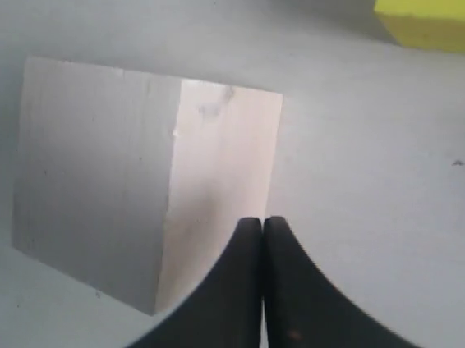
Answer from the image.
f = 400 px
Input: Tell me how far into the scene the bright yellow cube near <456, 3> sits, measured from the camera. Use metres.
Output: 0.107 meters
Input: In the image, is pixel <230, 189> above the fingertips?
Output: yes
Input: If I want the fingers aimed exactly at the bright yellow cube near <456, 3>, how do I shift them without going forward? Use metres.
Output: right by 0.051 meters / up by 0.068 meters
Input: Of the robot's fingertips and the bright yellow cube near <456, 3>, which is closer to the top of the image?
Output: the bright yellow cube near <456, 3>
